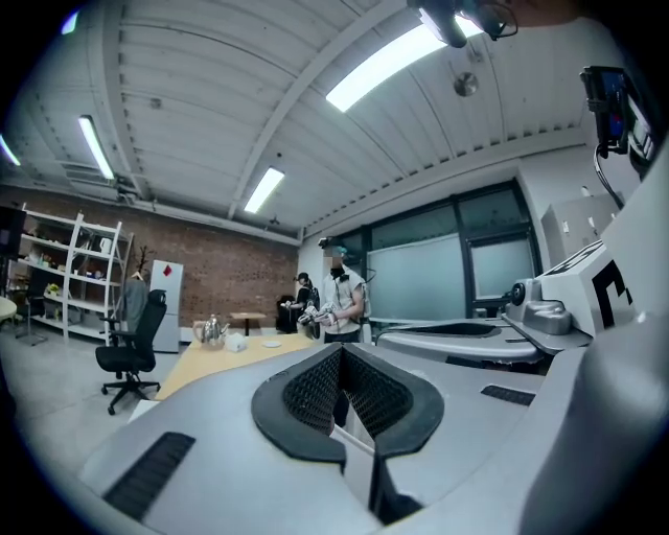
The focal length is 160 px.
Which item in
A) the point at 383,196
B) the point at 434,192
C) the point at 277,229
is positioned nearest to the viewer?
the point at 434,192

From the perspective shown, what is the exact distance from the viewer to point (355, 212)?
279.1 centimetres

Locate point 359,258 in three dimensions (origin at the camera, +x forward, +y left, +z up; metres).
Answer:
(3.175, -0.400, 0.125)

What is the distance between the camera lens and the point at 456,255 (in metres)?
1.886

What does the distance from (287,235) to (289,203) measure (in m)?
1.332

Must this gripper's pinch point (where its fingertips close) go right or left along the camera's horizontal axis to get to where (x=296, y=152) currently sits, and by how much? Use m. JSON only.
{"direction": "left", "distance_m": 0.550}

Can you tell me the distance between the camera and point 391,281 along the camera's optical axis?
8.400ft

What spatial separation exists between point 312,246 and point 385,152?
8.637ft

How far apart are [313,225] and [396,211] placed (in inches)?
79.18

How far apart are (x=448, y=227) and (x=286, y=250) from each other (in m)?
3.600

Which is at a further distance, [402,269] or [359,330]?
[402,269]

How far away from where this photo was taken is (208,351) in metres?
0.775

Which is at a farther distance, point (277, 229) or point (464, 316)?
point (277, 229)

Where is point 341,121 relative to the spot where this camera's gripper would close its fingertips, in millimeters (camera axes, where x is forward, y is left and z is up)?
(1214, -13, 1551)

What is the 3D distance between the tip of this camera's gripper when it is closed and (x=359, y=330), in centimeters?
126.9

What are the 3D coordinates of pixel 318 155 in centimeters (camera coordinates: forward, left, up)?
(179.5, 26.9, 141.2)

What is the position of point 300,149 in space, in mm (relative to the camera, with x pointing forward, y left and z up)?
(1696, 482, 1434)

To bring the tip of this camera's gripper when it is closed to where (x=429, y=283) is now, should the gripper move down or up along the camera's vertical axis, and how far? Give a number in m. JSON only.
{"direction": "down", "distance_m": 0.221}

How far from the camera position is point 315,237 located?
12.421 ft

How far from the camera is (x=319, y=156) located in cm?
181.0

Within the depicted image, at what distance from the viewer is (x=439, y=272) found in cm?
202.9

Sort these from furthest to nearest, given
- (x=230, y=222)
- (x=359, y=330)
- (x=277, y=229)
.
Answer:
1. (x=277, y=229)
2. (x=230, y=222)
3. (x=359, y=330)

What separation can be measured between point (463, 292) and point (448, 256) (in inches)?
20.67

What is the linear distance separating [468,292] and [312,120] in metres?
2.664

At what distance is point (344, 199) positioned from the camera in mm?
2779

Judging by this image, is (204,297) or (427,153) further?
(204,297)

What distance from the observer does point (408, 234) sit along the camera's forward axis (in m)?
2.540
